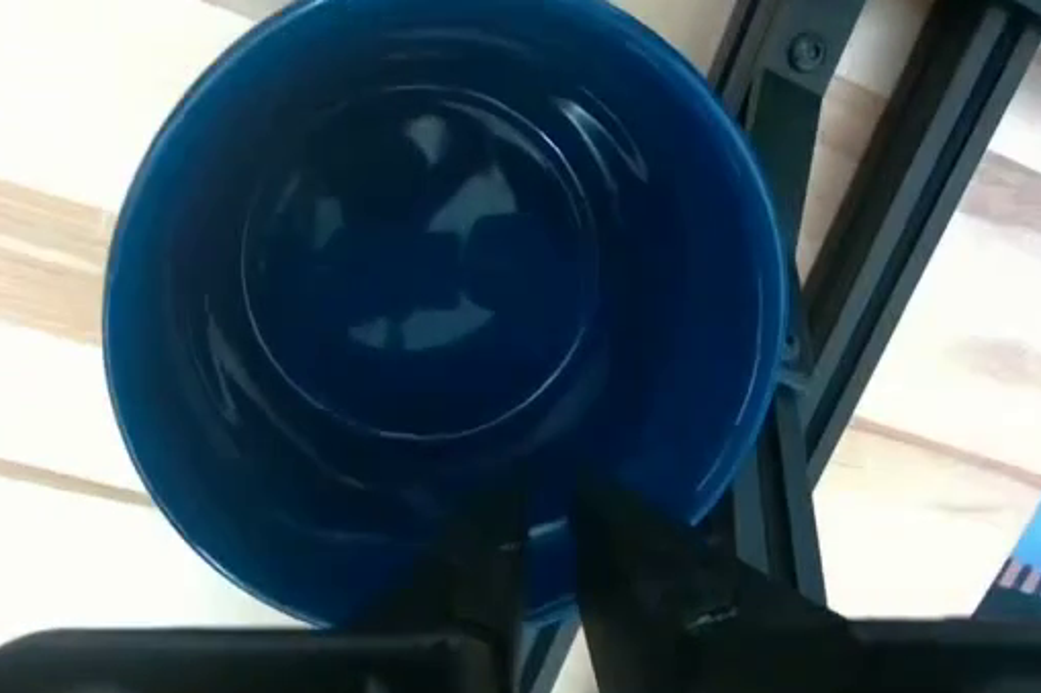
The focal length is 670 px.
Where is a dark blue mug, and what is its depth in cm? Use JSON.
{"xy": [444, 283], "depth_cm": 15.9}
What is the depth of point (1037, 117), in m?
0.197
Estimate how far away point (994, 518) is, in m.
0.248
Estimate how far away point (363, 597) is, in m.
0.113
